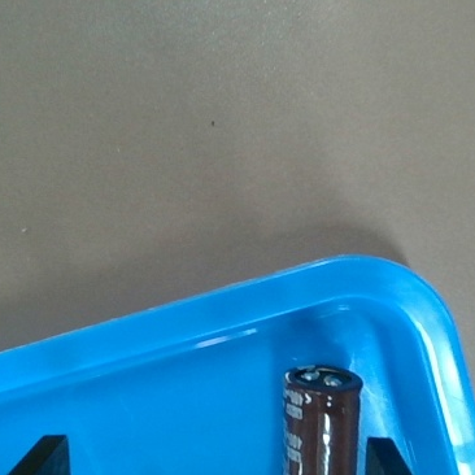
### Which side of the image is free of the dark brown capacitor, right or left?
Left.

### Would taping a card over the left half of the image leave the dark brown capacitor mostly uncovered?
Yes.

